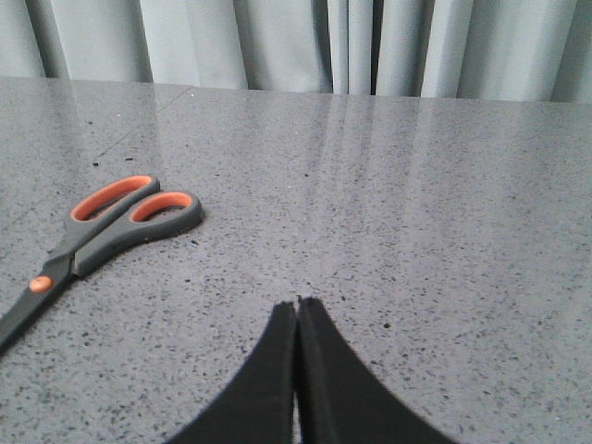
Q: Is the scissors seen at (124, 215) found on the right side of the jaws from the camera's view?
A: No.
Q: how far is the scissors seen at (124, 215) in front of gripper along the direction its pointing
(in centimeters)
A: 17.1
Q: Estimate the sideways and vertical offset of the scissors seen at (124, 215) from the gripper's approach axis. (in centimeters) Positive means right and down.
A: [-10.9, 3.1]
